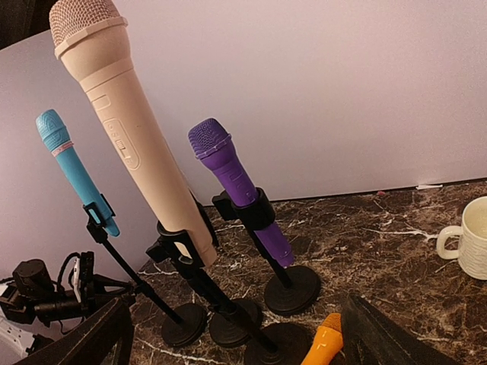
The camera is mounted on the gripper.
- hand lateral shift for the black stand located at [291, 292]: 3.8 in right
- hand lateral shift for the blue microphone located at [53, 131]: 10.7 in left
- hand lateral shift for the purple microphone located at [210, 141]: 1.2 in left
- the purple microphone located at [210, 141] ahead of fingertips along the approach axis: 8.7 in
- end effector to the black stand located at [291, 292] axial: 9.6 in
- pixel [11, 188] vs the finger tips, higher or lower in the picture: higher
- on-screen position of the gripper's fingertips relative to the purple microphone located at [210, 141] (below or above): below
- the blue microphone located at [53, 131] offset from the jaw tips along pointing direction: 10.1 in
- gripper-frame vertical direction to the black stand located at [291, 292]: down
